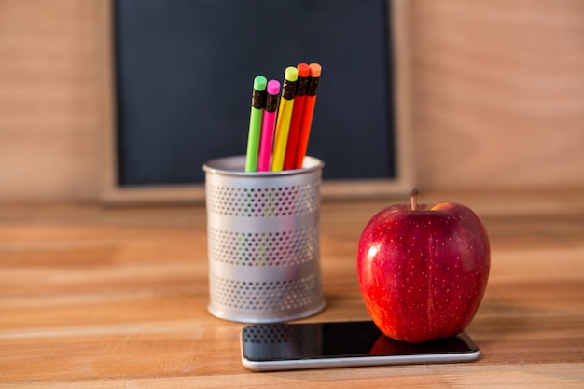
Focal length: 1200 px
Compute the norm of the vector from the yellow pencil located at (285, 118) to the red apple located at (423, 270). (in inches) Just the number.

5.6

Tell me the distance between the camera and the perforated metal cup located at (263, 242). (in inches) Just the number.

31.0

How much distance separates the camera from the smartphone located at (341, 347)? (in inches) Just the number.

28.3

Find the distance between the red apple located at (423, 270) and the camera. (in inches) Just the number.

28.0

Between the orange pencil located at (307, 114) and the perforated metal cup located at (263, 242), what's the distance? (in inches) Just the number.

3.5

